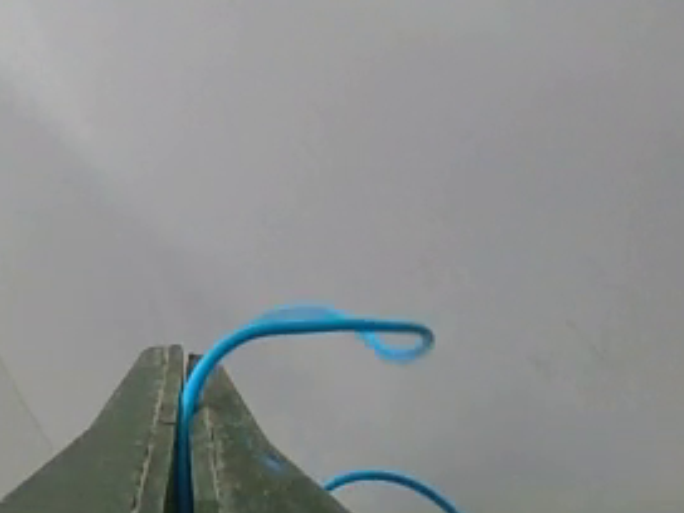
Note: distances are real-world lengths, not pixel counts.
### Distance of the point at (174, 6) relative to the point at (49, 506)?
26.5 inches.

### What's the z-distance of the point at (49, 506) from the camera?
3.3 inches.

### What depth would a depth sensor at the camera report for the point at (209, 393)?
4.8 inches.

### What is the distance between the camera and the point at (516, 458)?
34.9 inches.

### how far the point at (209, 393) from the point at (11, 114)
29.2 inches.

### What's the distance to the point at (476, 353) from the camera position?
32.8 inches.

### Depth of the point at (627, 167) from the viewer?
28.3 inches.

